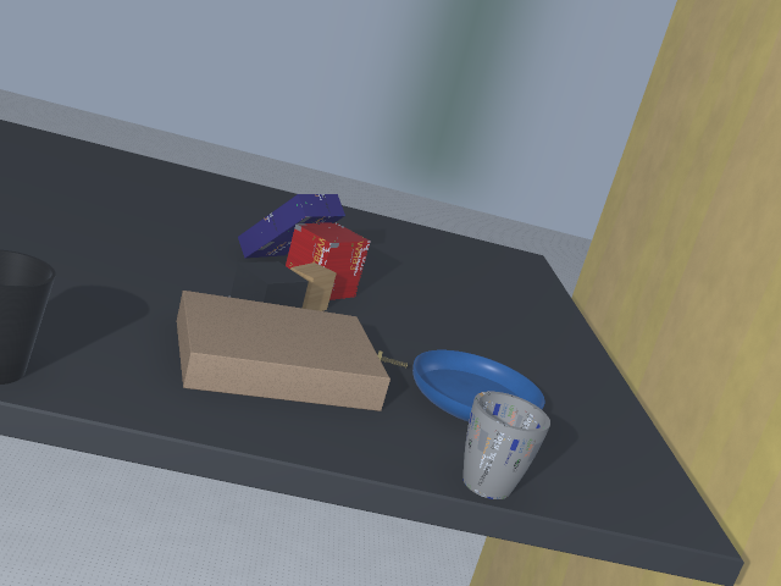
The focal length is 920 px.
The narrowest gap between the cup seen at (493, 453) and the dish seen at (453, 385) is 7 cm.
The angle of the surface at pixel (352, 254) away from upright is 0°.
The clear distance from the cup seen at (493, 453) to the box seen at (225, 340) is 10 cm.
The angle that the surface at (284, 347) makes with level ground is 0°.
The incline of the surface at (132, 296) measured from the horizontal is 0°.
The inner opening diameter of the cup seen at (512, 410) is 6 cm.
